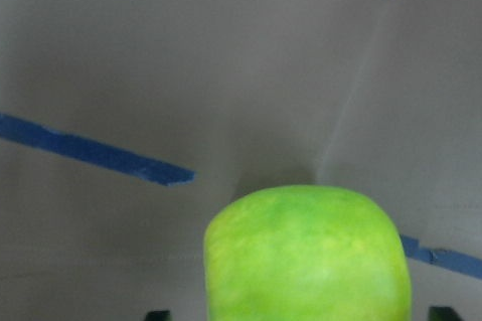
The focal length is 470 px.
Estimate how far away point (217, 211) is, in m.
0.205
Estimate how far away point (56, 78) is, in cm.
18.3
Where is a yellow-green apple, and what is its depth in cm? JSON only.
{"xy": [307, 305], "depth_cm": 14.6}
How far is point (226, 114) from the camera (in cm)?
19.4
